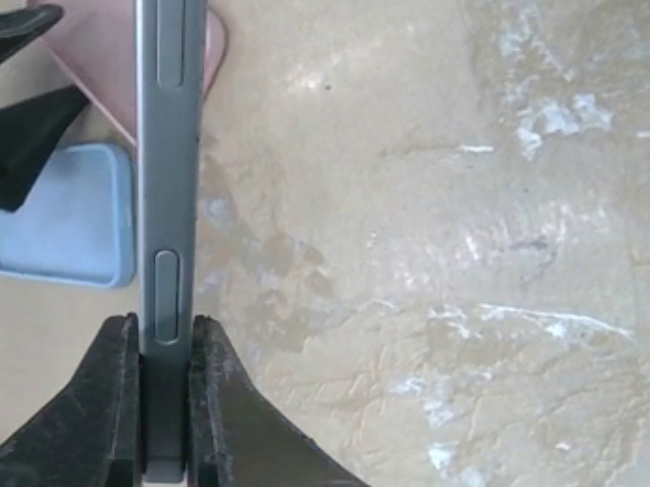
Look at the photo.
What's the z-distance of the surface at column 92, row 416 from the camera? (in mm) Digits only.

92

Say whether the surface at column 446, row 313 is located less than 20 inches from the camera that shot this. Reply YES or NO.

YES.

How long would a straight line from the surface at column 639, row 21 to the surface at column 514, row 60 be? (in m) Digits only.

0.039

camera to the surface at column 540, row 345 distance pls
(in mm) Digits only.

283

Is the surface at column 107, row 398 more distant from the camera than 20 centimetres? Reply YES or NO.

NO.

